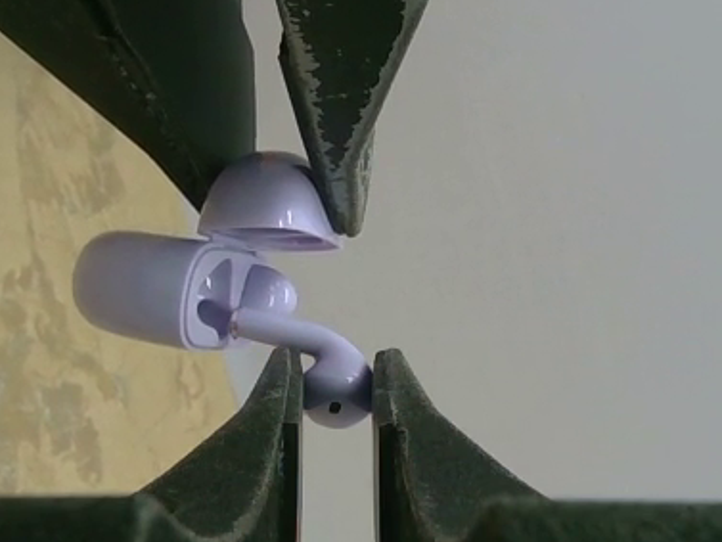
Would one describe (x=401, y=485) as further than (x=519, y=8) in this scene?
No

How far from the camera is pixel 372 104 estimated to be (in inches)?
4.50

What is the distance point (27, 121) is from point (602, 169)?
14.92 inches

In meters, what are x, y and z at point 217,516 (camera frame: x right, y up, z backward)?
(-0.014, -0.023, -0.071)

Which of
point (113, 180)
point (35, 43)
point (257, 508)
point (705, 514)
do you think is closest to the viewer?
point (705, 514)

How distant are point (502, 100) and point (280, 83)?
0.173m

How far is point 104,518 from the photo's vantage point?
0.113ft

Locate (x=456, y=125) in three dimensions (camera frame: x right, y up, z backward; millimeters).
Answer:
(70, 107, -560)

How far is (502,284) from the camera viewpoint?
0.563 meters

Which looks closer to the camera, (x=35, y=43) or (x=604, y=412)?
(x=35, y=43)

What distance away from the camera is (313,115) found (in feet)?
0.390

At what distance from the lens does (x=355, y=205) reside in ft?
0.479

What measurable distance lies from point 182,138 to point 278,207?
2.1 cm

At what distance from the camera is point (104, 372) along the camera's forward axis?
445mm

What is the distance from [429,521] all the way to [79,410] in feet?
1.284

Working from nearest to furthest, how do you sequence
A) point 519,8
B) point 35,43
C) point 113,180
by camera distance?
point 35,43 → point 113,180 → point 519,8

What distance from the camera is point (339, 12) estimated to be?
98 millimetres

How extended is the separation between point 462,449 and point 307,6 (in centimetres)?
6.0

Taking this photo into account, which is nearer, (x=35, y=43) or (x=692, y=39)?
(x=35, y=43)

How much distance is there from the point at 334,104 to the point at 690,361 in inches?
19.30

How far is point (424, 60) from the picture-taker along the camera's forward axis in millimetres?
560

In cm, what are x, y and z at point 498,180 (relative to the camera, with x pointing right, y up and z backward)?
(10.1, 6.6, -55.6)

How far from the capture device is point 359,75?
10.9cm
